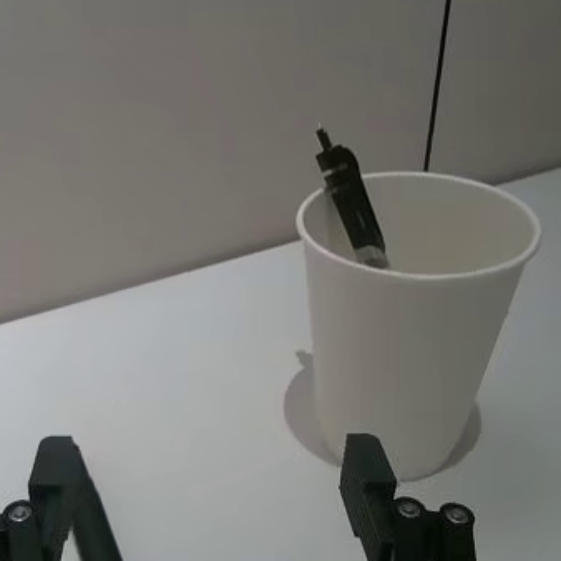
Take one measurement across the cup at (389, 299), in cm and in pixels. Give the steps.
Physical span ~ 13.0 cm
Edge pixels: (329, 449), (439, 175)
Span in pixels = sqrt((439 - 329)**2 + (449 - 175)**2) = 295 px
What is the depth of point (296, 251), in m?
0.468
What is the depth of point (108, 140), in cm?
39.1
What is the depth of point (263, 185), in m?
0.454
